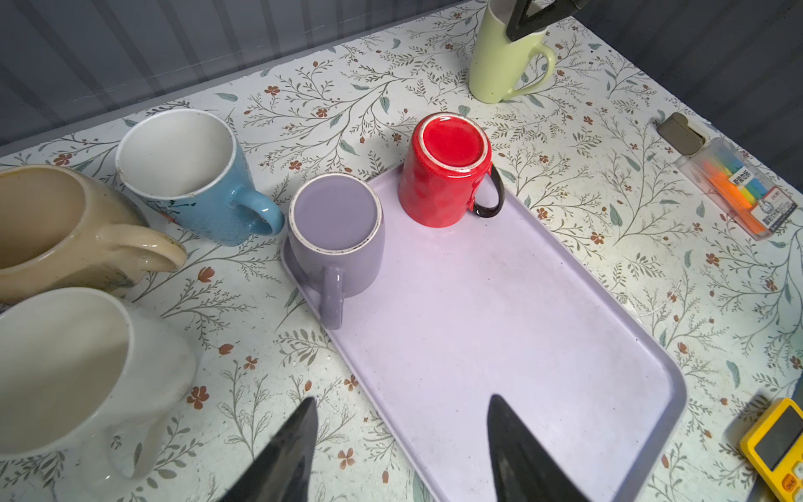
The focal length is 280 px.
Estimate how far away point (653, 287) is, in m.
0.34
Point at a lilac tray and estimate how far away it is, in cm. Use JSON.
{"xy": [483, 314], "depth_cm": 30.0}
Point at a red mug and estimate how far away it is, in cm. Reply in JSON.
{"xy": [447, 162], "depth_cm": 26.5}
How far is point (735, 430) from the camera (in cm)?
28.9
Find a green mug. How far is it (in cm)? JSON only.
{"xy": [500, 58], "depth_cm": 36.8}
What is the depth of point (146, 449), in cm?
22.3
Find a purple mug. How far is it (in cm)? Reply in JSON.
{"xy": [336, 218], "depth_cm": 22.7}
